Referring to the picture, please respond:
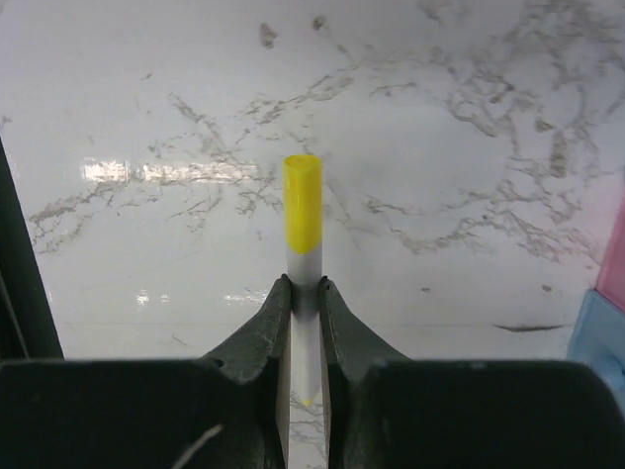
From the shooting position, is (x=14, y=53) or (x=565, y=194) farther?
(x=565, y=194)

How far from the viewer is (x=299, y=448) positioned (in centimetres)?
29.9

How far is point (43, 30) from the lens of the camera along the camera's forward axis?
18.0 cm

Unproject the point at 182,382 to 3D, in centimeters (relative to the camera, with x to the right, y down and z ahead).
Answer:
(-1.1, 1.3, 3.4)

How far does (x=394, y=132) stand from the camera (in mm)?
204

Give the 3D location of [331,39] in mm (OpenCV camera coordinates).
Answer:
(9, -94, 185)

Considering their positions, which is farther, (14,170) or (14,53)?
(14,170)

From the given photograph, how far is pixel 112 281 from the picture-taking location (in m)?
0.23

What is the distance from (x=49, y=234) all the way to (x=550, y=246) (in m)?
0.30

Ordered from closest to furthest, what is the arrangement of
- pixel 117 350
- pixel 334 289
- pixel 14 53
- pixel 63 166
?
pixel 334 289 < pixel 14 53 < pixel 63 166 < pixel 117 350

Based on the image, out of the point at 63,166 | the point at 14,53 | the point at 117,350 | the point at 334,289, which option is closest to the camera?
the point at 334,289

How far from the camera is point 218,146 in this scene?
20.4 centimetres

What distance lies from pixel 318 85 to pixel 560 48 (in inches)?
4.75

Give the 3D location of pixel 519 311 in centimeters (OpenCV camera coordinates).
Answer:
(13.6, 5.0, 25.3)

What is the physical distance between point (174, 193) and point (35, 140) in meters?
0.07

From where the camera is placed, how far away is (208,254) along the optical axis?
229mm

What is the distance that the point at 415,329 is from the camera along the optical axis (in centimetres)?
25.6

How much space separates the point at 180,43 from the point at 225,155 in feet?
0.19

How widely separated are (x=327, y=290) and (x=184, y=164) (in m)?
0.12

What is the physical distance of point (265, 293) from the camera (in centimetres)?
24.1

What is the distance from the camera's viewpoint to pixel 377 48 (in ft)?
0.61

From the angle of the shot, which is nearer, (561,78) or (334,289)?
(334,289)

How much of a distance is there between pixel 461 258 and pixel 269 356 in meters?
0.19
